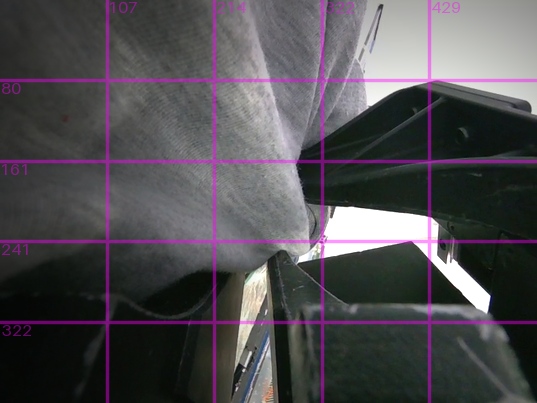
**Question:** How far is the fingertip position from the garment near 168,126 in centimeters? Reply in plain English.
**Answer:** Measured from the fingertips, the garment near 168,126 is 8.5 cm away.

